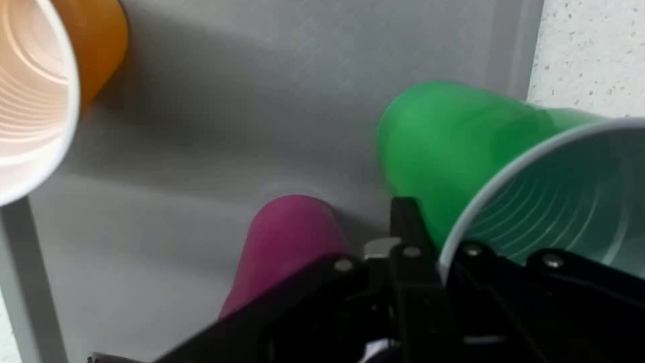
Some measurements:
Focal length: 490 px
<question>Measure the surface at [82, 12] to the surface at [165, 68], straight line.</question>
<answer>87 millimeters.</answer>
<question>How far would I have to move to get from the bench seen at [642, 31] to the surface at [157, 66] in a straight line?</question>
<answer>277 millimeters.</answer>
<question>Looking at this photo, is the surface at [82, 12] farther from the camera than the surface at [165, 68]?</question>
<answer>No.</answer>
